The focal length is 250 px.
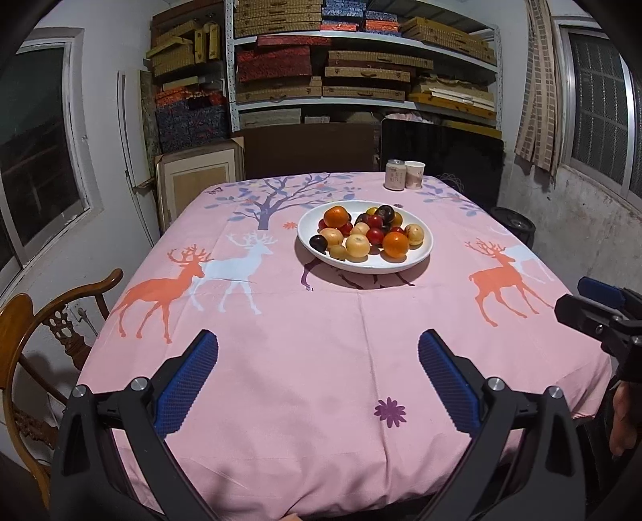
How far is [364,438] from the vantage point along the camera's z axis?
0.185 m

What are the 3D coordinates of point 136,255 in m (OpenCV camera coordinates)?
(-1.176, -0.054, 1.291)

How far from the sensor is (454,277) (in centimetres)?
37.9

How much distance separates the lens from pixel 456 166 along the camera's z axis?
139.5 cm

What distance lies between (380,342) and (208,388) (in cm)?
21.0

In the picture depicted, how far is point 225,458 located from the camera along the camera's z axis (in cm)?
16.2

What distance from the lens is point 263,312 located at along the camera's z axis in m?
0.329

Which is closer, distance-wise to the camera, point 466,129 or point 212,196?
point 212,196

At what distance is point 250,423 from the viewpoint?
0.651 ft

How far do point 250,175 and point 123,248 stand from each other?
938 millimetres

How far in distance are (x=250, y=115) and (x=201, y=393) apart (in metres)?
1.582

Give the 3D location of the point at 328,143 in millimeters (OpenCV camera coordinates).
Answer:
(67, -750, 1408)

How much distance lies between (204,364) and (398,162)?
755 millimetres

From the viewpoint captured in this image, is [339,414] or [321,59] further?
[321,59]

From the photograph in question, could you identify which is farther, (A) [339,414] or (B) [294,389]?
(B) [294,389]

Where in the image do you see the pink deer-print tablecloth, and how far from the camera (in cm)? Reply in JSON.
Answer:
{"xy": [321, 361], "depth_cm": 26.7}

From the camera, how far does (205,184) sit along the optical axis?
1414 millimetres

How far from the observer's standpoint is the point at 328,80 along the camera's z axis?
1212mm

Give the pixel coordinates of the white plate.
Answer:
[421,253]
